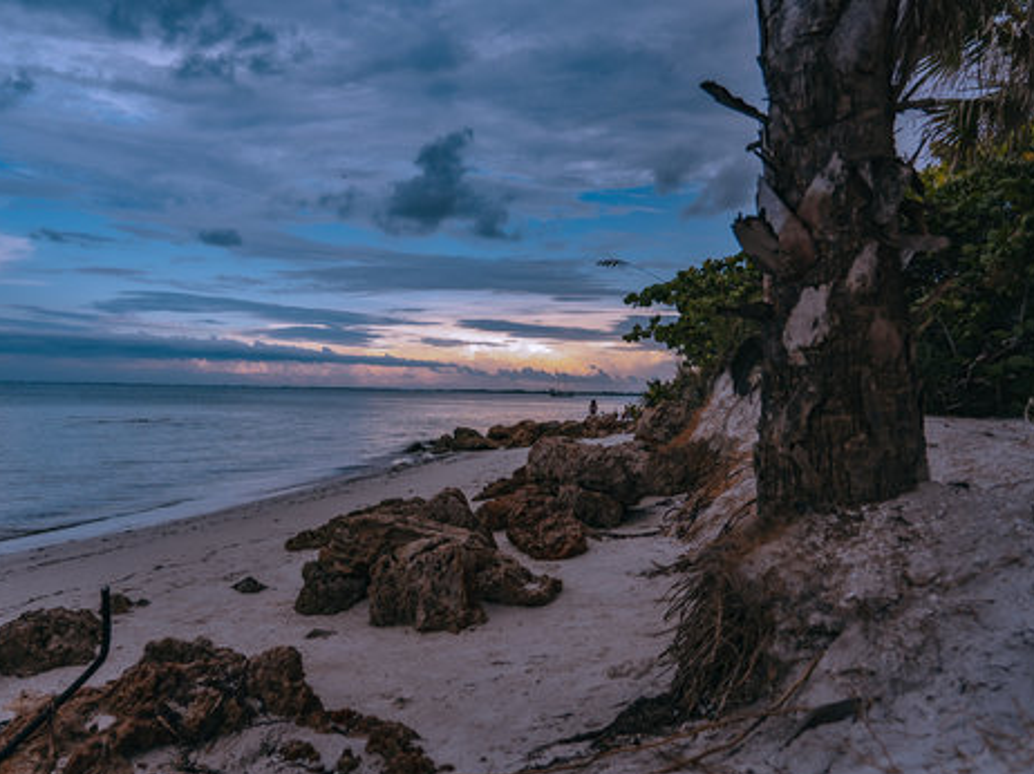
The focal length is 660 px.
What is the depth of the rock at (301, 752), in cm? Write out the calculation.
Opposite edges: (277, 750), (321, 758)
True span ≈ 19.1 cm
Span in pixels = sqrt((321 - 277)^2 + (758 - 750)^2) = 45 px
Depth = focal length * true span / span in pixels = 660 * 19.1 / 45 = 280.1 cm
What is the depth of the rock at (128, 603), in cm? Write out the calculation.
Opposite edges: (112, 608), (150, 602)
True span ≈ 31.9 cm
Span in pixels = sqrt((150 - 112)^2 + (608 - 602)^2) = 38 px
Depth = focal length * true span / span in pixels = 660 * 31.9 / 38 = 554.1 cm
